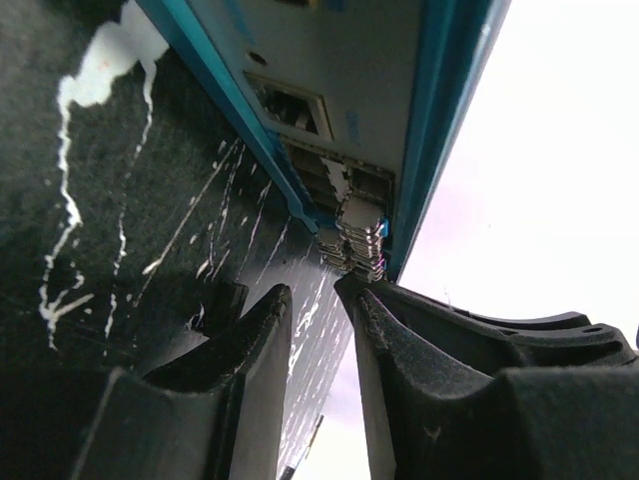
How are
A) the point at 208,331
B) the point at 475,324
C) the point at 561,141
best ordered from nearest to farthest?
the point at 208,331, the point at 475,324, the point at 561,141

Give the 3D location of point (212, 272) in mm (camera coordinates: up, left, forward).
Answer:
(-8, 27, 109)

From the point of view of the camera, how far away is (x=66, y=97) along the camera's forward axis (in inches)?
2.02

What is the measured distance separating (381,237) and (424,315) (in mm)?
94

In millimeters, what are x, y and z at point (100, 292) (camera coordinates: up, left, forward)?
(-9, 36, 71)

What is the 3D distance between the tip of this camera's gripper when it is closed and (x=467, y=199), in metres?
0.657

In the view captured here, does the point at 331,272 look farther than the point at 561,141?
No

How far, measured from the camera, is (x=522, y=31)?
63.5 cm

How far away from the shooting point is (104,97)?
0.186 feet

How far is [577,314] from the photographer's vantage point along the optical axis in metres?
0.211

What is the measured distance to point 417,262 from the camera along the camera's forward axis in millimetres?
764

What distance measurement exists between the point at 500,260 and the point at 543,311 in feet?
0.356

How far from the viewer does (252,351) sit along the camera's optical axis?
3.50 inches

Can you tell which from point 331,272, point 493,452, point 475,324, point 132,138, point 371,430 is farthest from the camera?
point 331,272

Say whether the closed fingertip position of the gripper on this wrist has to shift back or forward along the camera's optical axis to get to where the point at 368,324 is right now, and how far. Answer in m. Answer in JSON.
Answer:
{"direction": "back", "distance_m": 0.042}

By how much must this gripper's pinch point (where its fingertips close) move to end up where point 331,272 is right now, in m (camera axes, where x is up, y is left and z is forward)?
(-0.003, -0.008, 0.140)

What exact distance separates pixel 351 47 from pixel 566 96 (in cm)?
78.0

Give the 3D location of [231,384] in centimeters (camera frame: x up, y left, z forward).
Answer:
(-2.3, 1.4, 6.7)

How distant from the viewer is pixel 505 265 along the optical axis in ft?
2.389

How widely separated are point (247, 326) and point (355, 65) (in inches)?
2.73

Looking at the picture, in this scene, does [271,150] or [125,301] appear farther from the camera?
[271,150]

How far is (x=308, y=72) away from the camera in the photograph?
6.1cm

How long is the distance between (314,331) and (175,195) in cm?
24.4

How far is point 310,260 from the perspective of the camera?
0.213 m

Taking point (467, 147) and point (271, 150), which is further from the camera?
point (467, 147)

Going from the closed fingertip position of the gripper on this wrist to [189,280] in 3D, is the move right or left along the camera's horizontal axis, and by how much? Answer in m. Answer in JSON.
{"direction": "left", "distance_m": 0.030}

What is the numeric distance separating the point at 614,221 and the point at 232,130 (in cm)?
78.3
